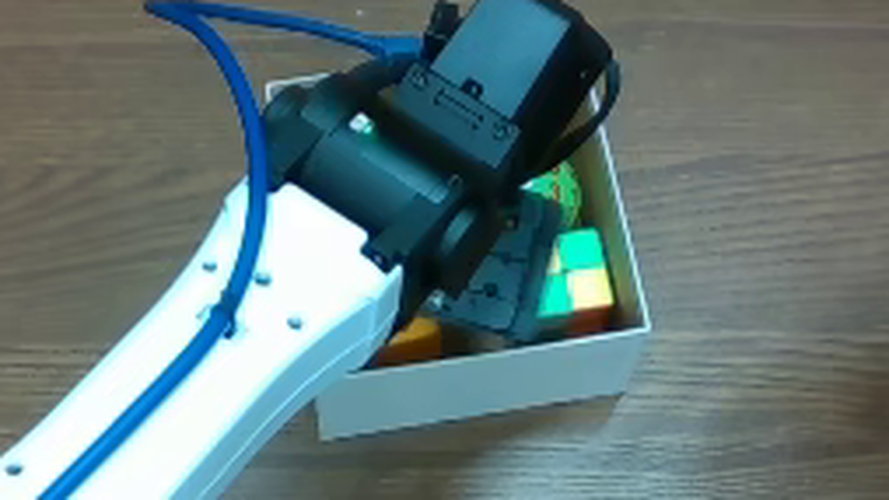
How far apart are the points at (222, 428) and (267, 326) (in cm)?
3.7
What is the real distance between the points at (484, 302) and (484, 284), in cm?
0.8
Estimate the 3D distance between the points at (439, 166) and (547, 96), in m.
0.094
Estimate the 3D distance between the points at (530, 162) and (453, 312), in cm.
11.5
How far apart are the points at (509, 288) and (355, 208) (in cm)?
20.5
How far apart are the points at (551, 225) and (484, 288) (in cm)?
5.1
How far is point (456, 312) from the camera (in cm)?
71.9
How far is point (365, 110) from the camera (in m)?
0.545
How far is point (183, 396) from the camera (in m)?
0.481
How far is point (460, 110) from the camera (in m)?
0.594
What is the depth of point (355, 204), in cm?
52.4
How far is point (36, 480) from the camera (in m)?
0.461
